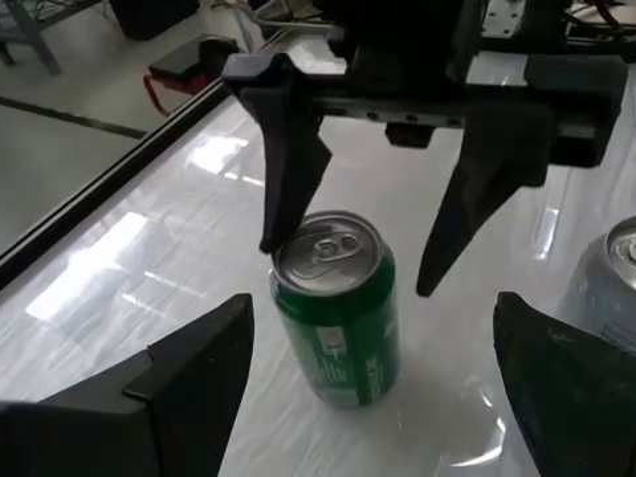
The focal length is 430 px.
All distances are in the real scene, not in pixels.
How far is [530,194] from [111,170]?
449 mm

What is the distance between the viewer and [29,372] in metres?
0.345

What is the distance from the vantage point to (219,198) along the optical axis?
1.505 feet

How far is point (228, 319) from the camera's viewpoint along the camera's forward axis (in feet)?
0.293

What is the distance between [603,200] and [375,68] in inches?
11.73

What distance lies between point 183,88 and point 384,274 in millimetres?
2167

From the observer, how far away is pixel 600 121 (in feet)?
0.481

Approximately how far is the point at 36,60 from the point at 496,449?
14.467ft

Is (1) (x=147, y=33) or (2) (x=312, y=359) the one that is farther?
(1) (x=147, y=33)

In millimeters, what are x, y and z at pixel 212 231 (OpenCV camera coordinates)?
(-103, -7, 426)

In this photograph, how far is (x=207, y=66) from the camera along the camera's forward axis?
66.9 cm

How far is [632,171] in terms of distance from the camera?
1.284 feet

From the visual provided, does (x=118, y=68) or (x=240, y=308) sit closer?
(x=240, y=308)

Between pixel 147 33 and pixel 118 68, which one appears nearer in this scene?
pixel 118 68

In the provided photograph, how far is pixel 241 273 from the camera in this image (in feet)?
1.251

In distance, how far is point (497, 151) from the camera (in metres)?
0.157

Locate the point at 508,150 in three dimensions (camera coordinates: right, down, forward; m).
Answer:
(0.070, -0.033, 0.156)
